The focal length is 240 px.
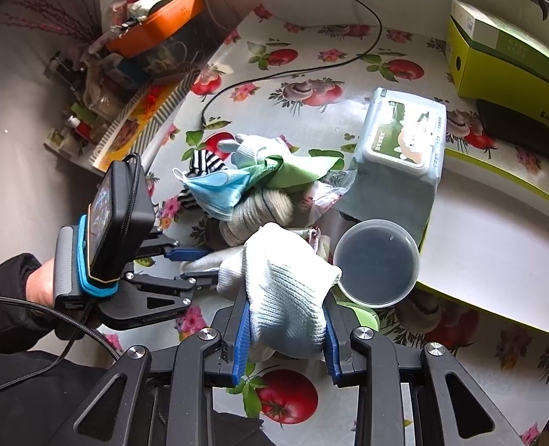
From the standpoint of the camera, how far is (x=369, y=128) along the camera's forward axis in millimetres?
213

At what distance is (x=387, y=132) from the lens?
20.0 cm

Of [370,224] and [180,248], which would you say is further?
[180,248]

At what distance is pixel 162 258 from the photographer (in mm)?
323

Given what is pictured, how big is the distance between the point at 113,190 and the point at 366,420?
0.576ft

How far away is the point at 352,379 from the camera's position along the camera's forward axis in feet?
0.204

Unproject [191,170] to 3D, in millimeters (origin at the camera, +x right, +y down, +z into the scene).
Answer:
(-113, -71, 307)

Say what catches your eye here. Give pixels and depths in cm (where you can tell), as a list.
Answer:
- white knit glove [283,273]: 10.7 cm
- black cable [283,74]
- clear-lidded jar [377,269]
- green box [517,62]
- wet wipes pack [400,132]: 19.4 cm

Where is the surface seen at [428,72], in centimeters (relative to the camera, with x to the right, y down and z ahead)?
(26.3, -26.1, 29.0)

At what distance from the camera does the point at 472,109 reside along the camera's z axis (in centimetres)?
24.2

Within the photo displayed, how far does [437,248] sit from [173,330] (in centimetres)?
33.2

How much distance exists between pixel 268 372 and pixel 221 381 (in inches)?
7.49

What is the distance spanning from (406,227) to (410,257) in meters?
0.044

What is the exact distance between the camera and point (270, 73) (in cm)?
40.1

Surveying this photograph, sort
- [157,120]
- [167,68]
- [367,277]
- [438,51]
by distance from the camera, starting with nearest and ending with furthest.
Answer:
[367,277] < [438,51] < [157,120] < [167,68]

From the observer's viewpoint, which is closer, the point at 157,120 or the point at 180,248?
the point at 180,248

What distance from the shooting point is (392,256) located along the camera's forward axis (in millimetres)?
171

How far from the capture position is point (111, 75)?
51.2cm
